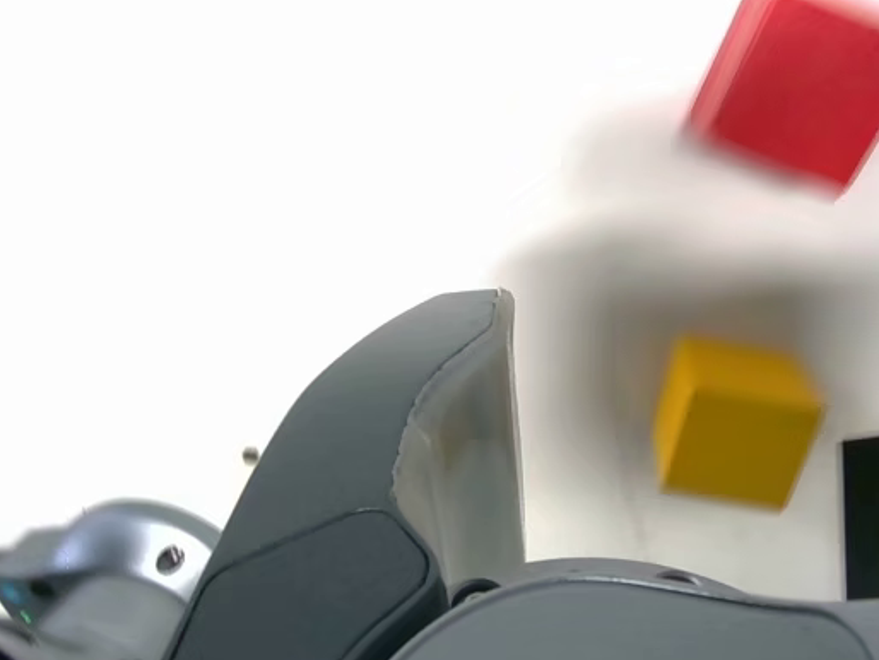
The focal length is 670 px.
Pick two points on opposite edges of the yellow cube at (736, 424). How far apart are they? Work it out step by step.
True span ≈ 5.5 cm
Edges: (722, 499), (752, 346)
Span in pixels = √((752 - 722)² + (499 - 346)²) = 156 px
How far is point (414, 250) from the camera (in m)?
0.233
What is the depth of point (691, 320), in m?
0.232
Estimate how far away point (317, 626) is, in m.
0.064
